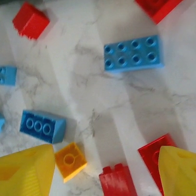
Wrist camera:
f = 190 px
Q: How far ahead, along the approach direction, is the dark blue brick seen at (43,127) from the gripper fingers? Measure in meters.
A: Approx. 0.129 meters.
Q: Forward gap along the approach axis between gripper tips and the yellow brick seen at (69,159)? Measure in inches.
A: Approximately 3.8 inches.
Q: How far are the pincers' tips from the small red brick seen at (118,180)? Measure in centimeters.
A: Estimated at 12.6 centimeters.
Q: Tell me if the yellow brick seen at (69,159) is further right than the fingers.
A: no
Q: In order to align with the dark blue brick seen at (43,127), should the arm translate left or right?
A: The dark blue brick seen at (43,127)? left.
